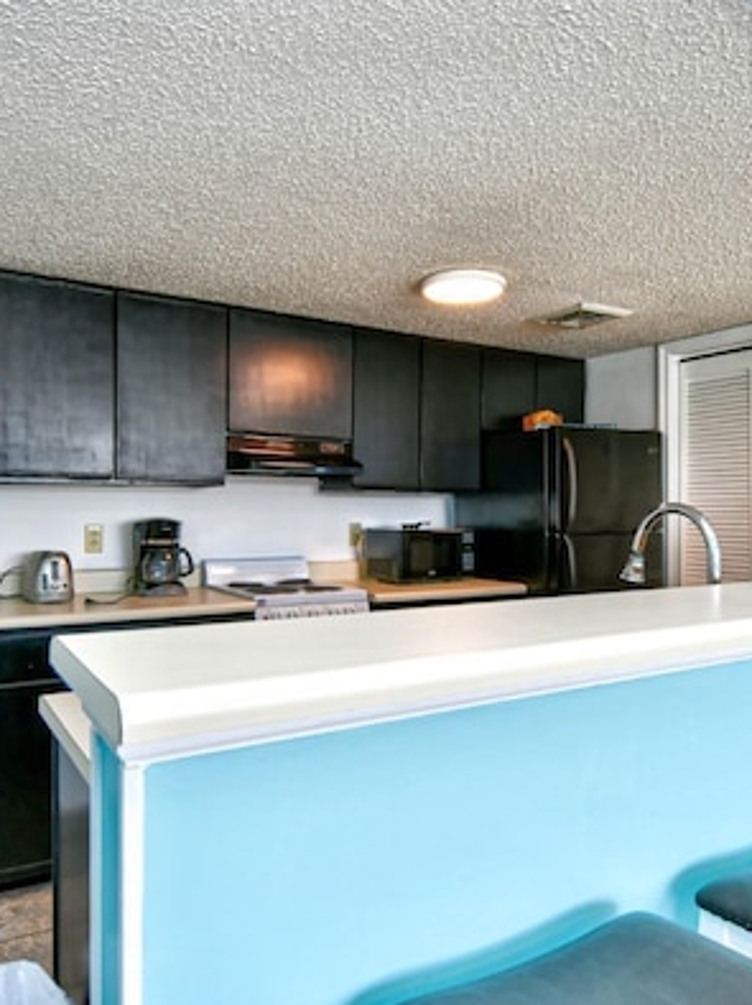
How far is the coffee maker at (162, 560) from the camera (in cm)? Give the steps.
Opposite edges: (160, 518), (160, 591)
Real size ≈ 31.1 cm
Apparent size = 591 - 518 = 73 px
Focal length ≈ 740 px
Depth = focal length * real size / apparent size = 740 * 31.1 / 73 = 315.3 cm
